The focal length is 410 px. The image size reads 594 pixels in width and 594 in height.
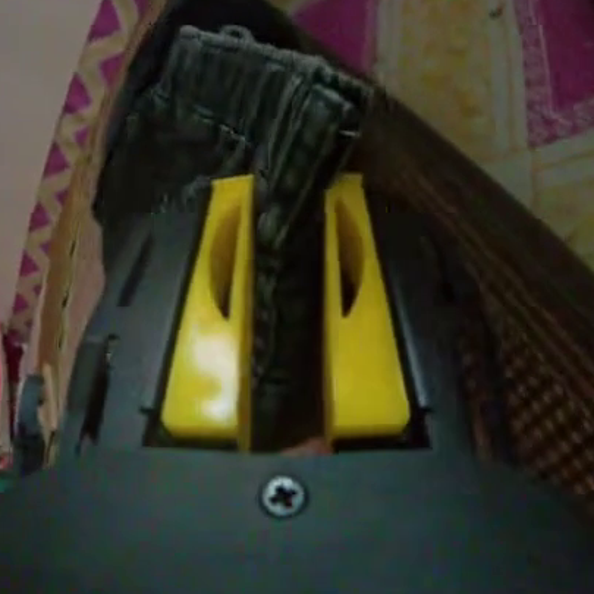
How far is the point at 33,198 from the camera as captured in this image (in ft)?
6.690

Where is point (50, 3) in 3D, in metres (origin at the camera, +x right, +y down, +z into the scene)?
(-1.122, -1.209, 1.340)

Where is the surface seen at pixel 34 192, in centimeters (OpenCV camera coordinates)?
(-146.0, -49.3, 201.4)

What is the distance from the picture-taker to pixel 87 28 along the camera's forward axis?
4.862 ft

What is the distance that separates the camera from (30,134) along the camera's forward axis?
176.8 centimetres

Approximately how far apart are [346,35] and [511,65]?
0.167m

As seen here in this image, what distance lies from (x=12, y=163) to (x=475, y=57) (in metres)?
2.372

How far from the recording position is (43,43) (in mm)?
1462

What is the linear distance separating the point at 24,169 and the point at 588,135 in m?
2.428

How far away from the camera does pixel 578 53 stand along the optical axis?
144 millimetres

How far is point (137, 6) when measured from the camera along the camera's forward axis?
57.84 inches

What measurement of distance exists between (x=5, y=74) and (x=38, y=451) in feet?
5.532

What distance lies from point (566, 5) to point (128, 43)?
196.4 centimetres

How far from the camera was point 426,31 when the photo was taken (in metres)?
0.226

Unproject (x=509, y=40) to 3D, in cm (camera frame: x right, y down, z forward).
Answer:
(11.6, -12.9, 17.7)

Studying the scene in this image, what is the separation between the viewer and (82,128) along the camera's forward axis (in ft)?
5.994

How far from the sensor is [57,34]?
1454 millimetres
